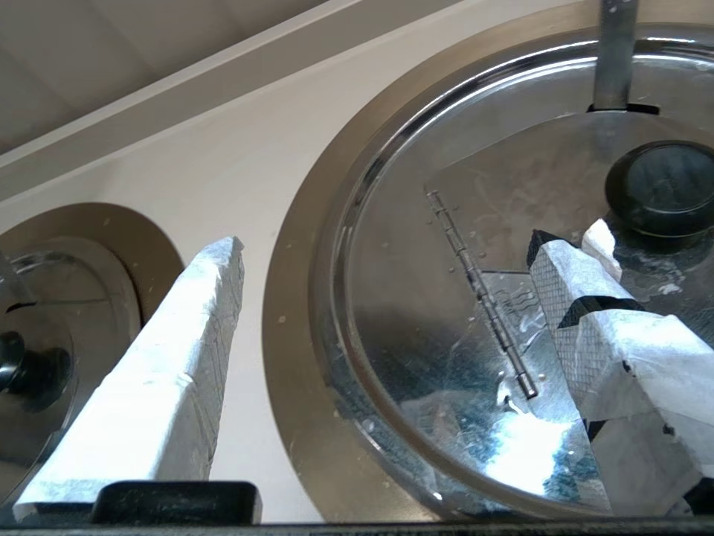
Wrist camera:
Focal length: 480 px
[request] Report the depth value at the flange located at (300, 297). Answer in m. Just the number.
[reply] 0.243
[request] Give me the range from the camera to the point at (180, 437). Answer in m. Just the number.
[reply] 0.073
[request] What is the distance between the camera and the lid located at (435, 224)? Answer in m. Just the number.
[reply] 0.238
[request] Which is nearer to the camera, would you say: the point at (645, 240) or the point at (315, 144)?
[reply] point at (645, 240)
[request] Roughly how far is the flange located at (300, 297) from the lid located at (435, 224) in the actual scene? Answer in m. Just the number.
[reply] 0.077
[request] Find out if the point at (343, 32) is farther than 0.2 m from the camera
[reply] Yes.
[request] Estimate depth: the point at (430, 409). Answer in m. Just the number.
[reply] 0.194
